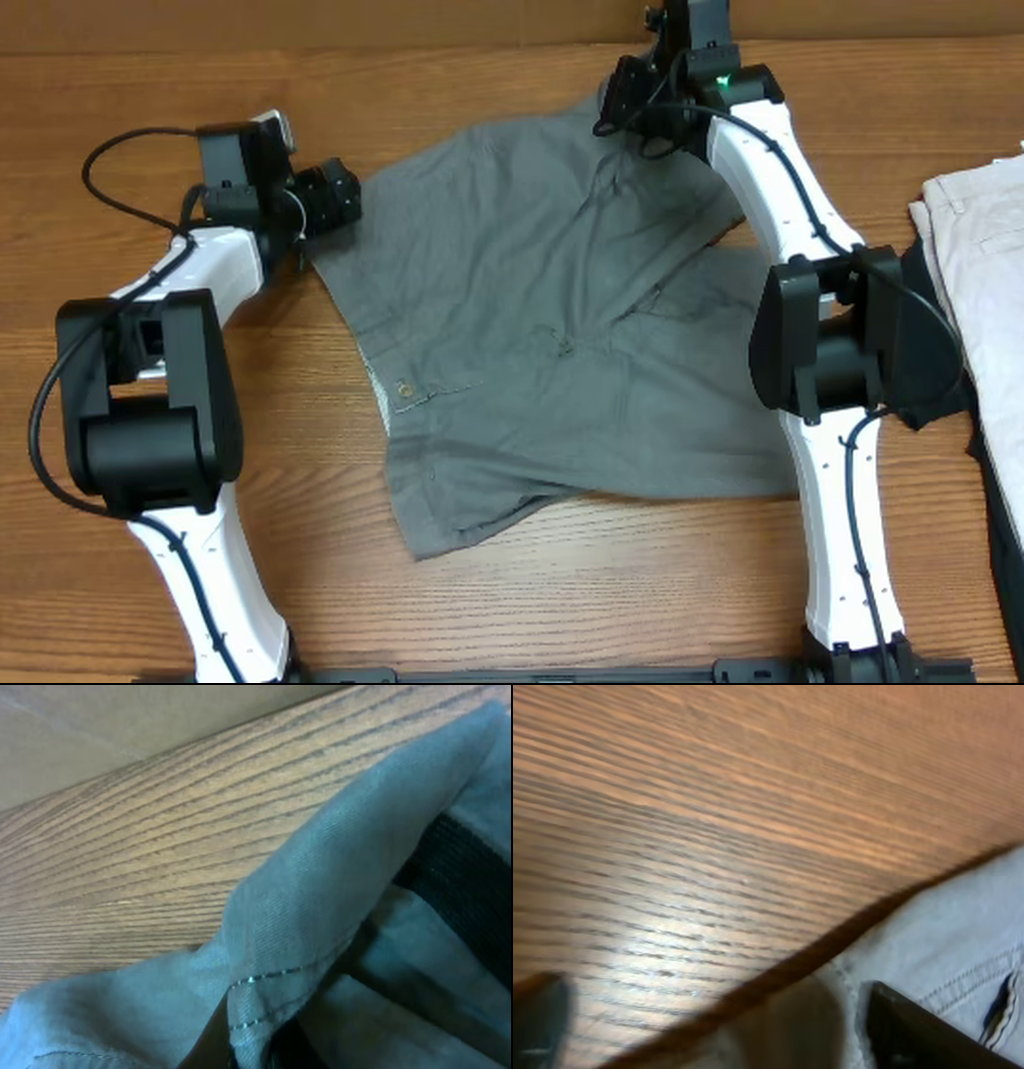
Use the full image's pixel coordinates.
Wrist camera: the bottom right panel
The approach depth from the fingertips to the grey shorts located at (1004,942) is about 63 millimeters.
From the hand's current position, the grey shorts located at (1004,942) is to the right.
